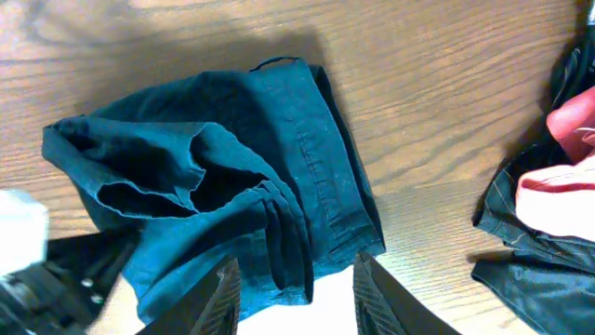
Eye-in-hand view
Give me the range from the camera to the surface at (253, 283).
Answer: 25.5 cm
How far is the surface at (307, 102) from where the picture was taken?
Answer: 26.8 cm
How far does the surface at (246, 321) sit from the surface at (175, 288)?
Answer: 10.7 cm
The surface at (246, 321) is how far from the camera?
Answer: 36.2 cm
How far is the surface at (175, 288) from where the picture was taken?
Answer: 30.4 cm
